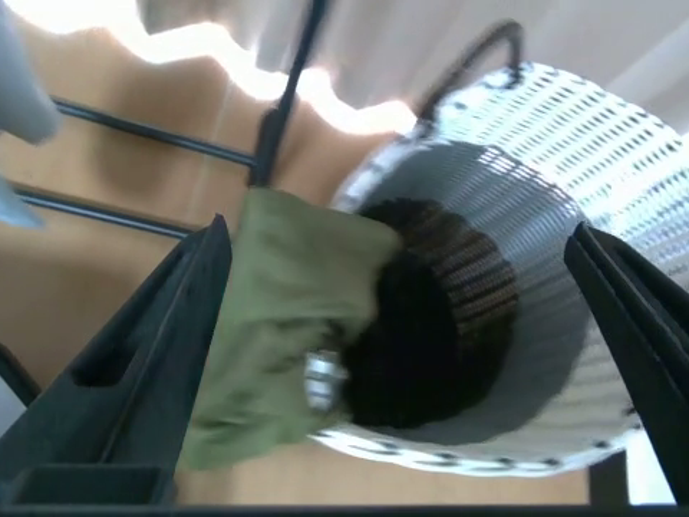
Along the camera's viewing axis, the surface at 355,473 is 27.7 inches out.
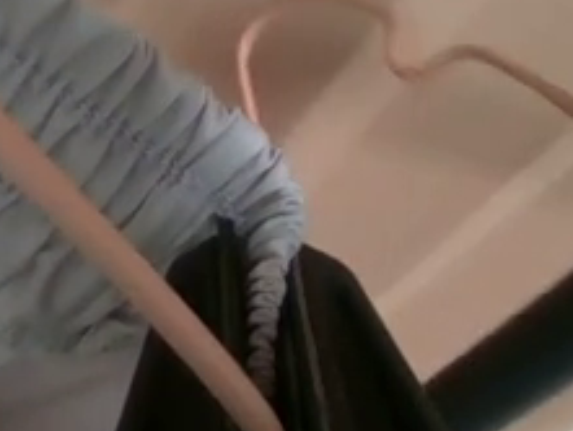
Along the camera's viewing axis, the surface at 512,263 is 31.8 inches out.
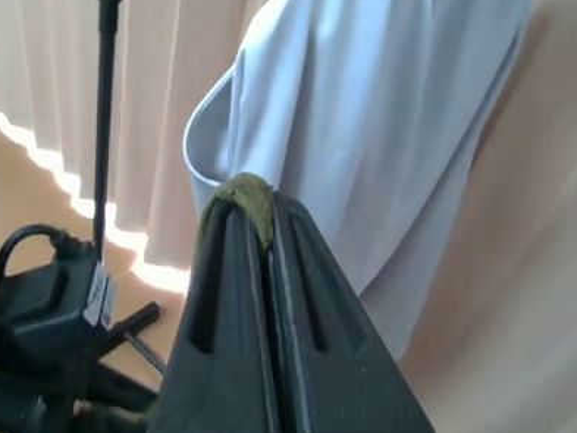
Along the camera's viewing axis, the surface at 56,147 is 46.8 inches out.
